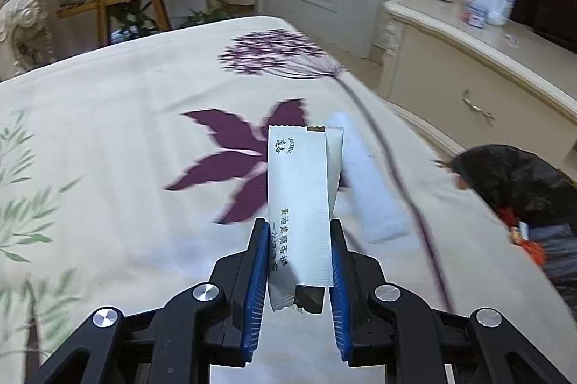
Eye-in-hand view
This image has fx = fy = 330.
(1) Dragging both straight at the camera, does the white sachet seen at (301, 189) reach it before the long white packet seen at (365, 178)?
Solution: Yes
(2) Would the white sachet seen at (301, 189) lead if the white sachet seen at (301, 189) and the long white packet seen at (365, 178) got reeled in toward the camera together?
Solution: Yes
